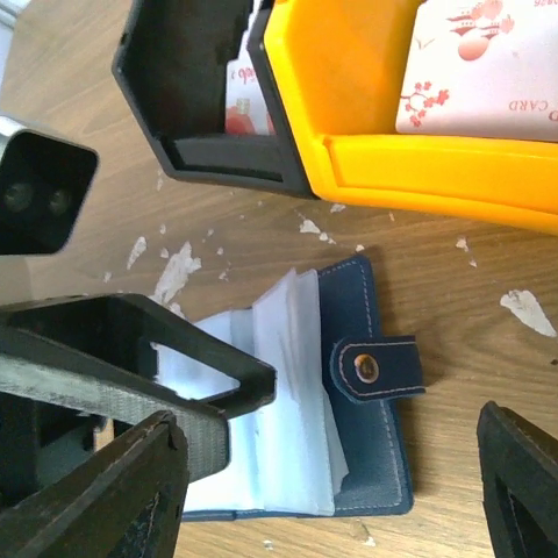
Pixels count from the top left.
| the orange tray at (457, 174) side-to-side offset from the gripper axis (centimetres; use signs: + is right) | +4.1 |
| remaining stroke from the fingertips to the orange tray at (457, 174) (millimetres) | 78 |
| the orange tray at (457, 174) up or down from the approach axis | up |
